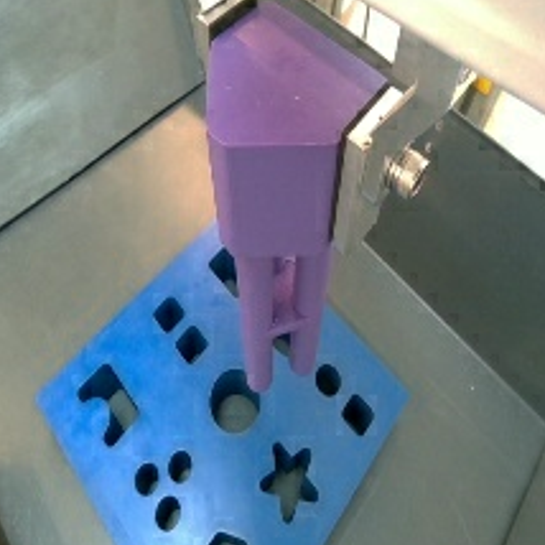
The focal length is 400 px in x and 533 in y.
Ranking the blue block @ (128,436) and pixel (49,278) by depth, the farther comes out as pixel (49,278).
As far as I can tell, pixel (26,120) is 438 mm from the camera.
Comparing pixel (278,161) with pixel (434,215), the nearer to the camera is pixel (278,161).
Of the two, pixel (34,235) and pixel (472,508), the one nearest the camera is pixel (472,508).
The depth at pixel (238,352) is 360 mm.
